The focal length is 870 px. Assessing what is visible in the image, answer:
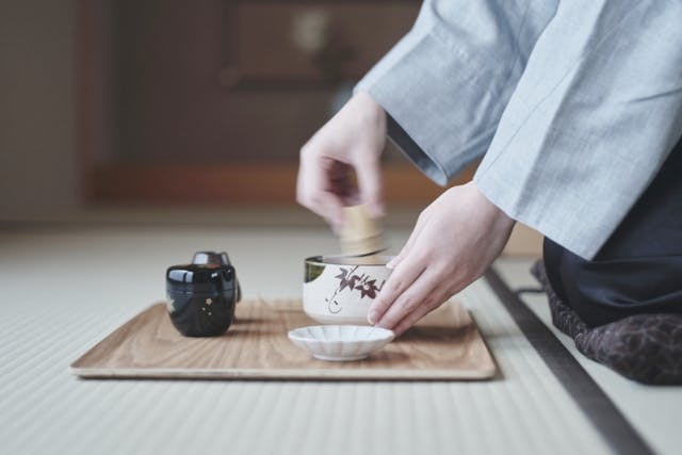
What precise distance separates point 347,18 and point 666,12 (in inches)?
219

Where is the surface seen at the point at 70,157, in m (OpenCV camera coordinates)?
(-1.64, -0.43, 5.28)

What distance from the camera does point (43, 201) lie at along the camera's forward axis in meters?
4.93

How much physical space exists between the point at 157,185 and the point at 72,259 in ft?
10.7

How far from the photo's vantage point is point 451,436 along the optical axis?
863 mm

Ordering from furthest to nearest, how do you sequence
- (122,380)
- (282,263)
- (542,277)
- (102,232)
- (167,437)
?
(102,232) > (282,263) > (542,277) > (122,380) > (167,437)

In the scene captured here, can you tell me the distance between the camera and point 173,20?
250 inches

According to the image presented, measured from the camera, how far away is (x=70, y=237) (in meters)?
3.27

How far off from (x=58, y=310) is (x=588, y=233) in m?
1.01

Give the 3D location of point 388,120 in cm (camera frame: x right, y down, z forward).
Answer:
(8, -18, 145)

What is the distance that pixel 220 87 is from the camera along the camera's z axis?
21.1 feet

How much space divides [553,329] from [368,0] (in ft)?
17.7

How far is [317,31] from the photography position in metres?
6.43

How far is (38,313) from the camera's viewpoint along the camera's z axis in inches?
62.9

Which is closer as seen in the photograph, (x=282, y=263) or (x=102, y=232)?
(x=282, y=263)

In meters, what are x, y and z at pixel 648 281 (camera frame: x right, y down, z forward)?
(0.40, 0.07, 1.13)

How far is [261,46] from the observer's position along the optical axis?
6438 mm

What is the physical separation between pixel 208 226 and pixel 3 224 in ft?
2.95

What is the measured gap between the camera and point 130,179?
18.8 feet

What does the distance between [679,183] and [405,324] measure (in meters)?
0.41

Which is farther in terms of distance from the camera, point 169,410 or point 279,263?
point 279,263

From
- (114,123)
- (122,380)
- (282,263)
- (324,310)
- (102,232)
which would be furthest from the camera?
(114,123)

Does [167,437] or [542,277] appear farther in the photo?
[542,277]
